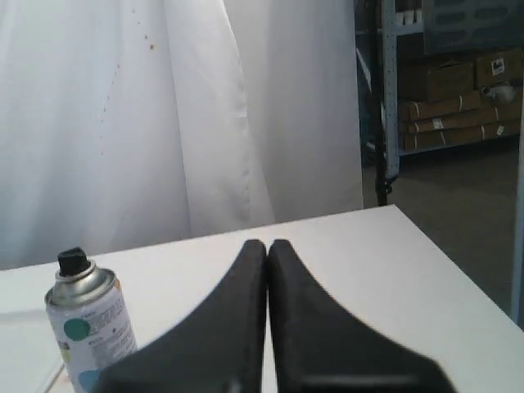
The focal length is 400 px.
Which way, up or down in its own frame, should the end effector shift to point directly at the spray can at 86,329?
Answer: down
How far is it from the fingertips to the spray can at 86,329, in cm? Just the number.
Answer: 27.5
